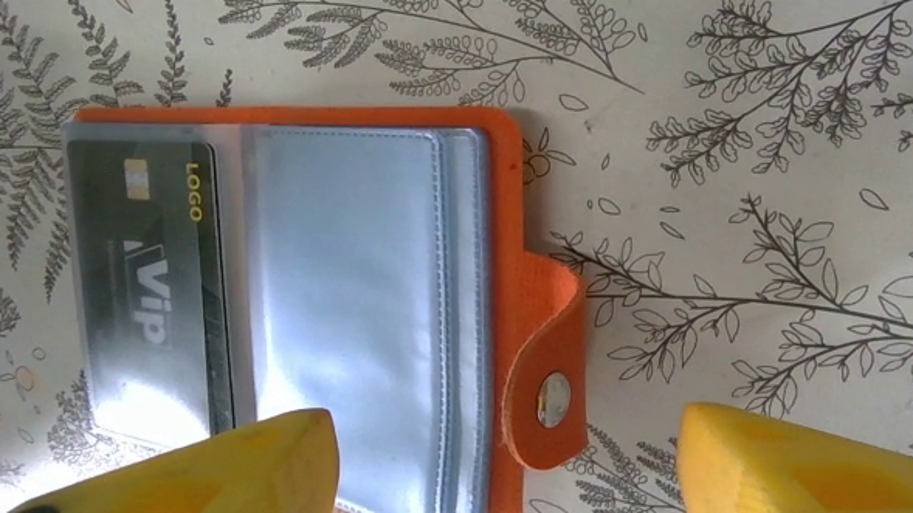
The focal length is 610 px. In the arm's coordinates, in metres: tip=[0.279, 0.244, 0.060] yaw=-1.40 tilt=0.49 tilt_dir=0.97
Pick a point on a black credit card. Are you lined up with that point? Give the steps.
Black credit card: pixel (146, 284)
Going straight down, the gripper lands at: (564, 363)
Error right in the picture ≈ -0.120 m
Error up in the picture ≈ 0.009 m
Picture right, in the arm's axes = (cos(yaw), sin(yaw)) = (cos(-1.40), sin(-1.40)) = (0.170, -0.985)
Picture up, in the arm's axes = (-sin(yaw), cos(yaw)) = (0.985, 0.170)
Move = error right × picture right + error up × picture up = -0.120 × (0.170, -0.985) + 0.009 × (0.985, 0.170) = (-0.012, 0.120) m
Goal = tip + move = (0.279, 0.244) + (-0.012, 0.120) = (0.267, 0.364) m
Distance to move = √((-0.012)² + 0.120²) = 0.121 m
Lined up (within 0.02 m)? 0.121 ≥ 0.02, so no
